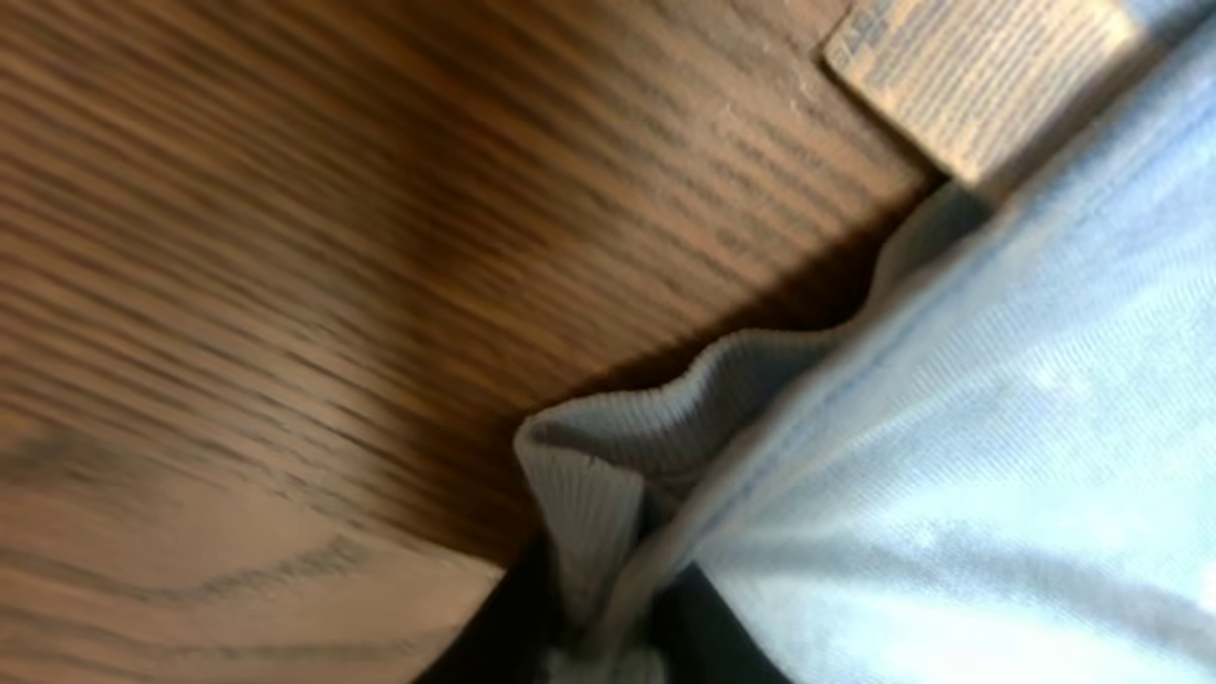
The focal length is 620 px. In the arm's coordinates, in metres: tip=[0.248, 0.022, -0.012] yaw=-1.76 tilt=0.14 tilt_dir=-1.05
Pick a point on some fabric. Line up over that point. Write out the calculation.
Fabric: pixel (922, 474)
Where the gripper would land: (604, 562)
Error right in the picture: about 0.048 m
Error up in the picture: about 0.014 m
Picture right, in the arm's axes = (cos(yaw), sin(yaw)) = (cos(-1.76), sin(-1.76)) = (-0.188, -0.982)
Picture up, in the arm's axes = (-sin(yaw), cos(yaw)) = (0.982, -0.188)
Move = error right * picture right + error up * picture up = 0.048 * (-0.188, -0.982) + 0.014 * (0.982, -0.188) = (0.005, -0.050) m
Goal = tip + move = (0.248, 0.022) + (0.005, -0.050) = (0.253, -0.028) m
Distance to move = sqrt(0.005^2 + (-0.050)^2) = 0.050 m
Lined up to begin with (within 0.02 m)? 0.050 >= 0.02, so no
